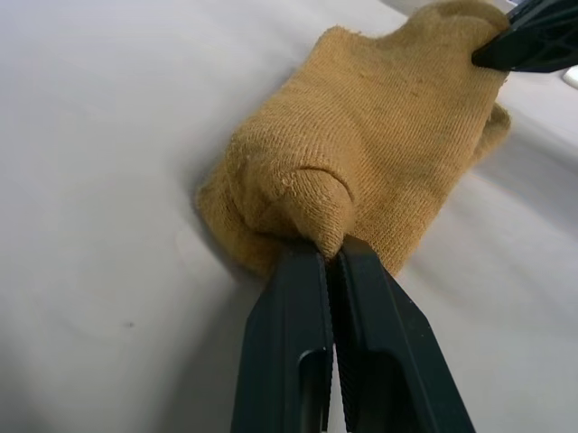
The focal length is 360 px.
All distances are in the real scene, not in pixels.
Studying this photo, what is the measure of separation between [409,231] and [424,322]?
0.170 ft

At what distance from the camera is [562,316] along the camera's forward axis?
0.408 feet

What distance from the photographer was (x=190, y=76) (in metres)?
0.166

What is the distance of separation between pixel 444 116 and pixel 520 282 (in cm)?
7.2

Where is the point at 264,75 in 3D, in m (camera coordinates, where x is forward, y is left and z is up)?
(0.186, 0.014, 0.075)

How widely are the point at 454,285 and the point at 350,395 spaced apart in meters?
0.067

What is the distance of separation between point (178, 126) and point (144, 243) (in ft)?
0.187

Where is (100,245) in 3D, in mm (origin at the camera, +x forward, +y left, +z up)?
(97, 52, -8)

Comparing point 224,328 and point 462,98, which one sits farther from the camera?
point 462,98

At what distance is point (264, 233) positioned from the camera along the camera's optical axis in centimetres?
10.1

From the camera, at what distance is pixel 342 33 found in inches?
7.13

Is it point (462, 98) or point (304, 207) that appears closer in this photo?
point (304, 207)

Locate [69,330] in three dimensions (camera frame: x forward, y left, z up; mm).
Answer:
(81, 51, -26)

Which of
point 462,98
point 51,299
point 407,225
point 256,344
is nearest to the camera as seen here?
point 256,344

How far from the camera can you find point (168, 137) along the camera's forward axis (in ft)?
0.435

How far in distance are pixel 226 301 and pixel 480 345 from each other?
0.254 feet

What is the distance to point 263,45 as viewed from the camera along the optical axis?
21.1 cm

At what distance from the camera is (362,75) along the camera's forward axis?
0.529 ft

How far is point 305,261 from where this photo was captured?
7.6 cm

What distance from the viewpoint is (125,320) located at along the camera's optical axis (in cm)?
8.6

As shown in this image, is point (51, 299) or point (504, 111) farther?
point (504, 111)

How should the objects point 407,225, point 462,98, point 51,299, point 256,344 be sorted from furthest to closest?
point 462,98 → point 407,225 → point 51,299 → point 256,344

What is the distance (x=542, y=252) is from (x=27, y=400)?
6.88 inches
